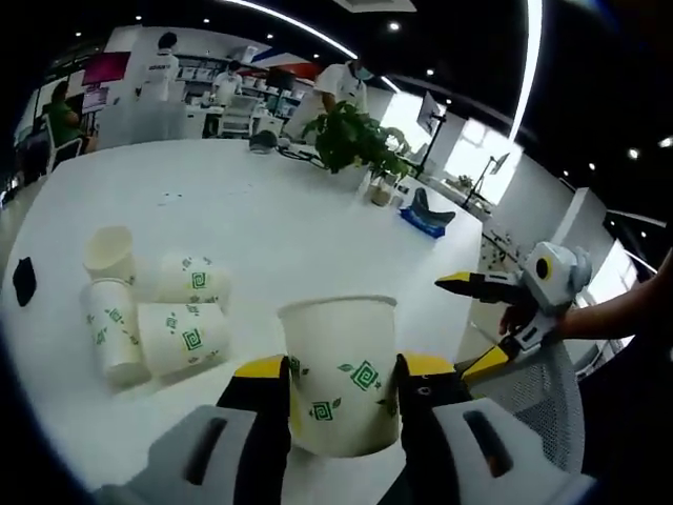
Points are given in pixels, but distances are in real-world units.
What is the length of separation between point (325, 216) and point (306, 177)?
282 mm

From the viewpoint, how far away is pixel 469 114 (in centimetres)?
401.1

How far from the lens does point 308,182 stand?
0.711 meters

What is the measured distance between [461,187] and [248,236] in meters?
4.138

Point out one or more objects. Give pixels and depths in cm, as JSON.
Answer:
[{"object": "green potted plant", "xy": [358, 142], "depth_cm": 63.9}, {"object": "white table", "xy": [273, 226], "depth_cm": 42.6}]

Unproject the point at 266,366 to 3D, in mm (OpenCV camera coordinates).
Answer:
(-36, 55, 93)

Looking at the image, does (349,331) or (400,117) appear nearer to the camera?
(349,331)

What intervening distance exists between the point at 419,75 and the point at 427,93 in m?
3.533

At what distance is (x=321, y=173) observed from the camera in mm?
862

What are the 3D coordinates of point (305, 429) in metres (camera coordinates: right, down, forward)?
(-0.018, 0.088, 0.083)

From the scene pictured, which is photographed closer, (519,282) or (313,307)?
(313,307)

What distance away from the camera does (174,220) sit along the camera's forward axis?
1.061 ft

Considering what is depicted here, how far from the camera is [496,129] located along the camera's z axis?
3.752m

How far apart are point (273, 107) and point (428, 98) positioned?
2.926 metres

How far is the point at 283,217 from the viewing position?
471 mm

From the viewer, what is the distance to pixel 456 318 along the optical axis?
15.50 inches

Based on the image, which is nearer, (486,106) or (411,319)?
(411,319)

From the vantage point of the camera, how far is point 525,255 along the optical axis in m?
3.240
